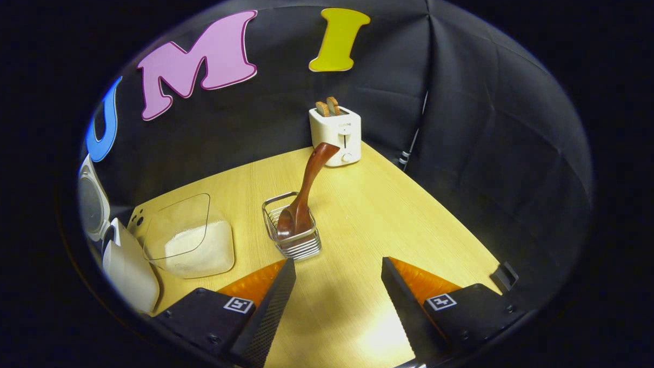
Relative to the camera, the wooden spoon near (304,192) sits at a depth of two hundred fifty-four millimetres.
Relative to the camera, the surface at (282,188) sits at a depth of four hundred sixty-eight millimetres.
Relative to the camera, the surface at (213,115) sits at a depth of three hundred ninety-three millimetres.
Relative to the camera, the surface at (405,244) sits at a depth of two hundred ninety-nine millimetres.
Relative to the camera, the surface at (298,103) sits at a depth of five hundred eight millimetres.
